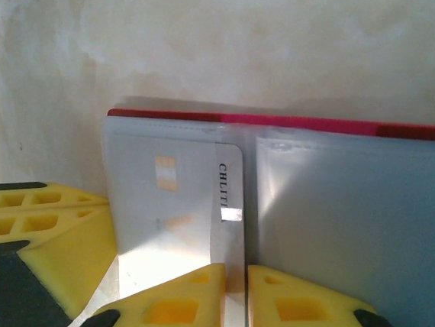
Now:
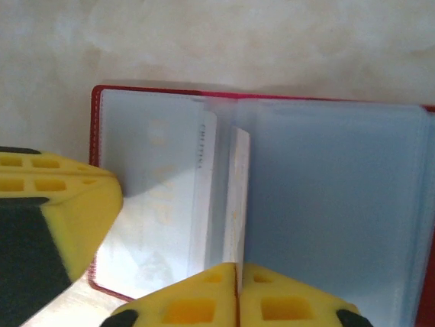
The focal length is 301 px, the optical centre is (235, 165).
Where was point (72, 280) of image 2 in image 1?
moved
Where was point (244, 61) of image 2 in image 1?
[249, 58]
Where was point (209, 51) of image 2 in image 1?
[204, 49]
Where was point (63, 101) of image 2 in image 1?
[74, 122]
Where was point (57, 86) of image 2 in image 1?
[67, 106]
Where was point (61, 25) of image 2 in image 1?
[59, 36]
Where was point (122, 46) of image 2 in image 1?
[113, 53]
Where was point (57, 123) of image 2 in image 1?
[73, 145]
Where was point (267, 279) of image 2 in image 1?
on the gripper
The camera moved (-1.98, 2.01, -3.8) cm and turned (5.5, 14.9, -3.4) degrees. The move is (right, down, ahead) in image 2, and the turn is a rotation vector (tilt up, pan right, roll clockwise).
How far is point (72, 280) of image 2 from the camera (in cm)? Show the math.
Same point in image 1: it moved, so can't triangulate
Estimated depth ~ 10.9 cm
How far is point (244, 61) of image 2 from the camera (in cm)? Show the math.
Same point in image 1: (249, 58)
Lens distortion: small
Without the rotation = (249, 58) rotated by (-5.5, -14.9, 3.4) degrees = (176, 87)
Disparity in x = 176 - 244 = -68 px
Pixels from centre = 176 - 235 = -59 px
Depth = (focal length * move right - pixels from centre * move ahead) / disparity = (301 * (-1.98) - (-59) * (-3.8)) / (-68) = (-595.98 - 224.2) / (-68) = -820.18 / (-68) = 12.1 cm
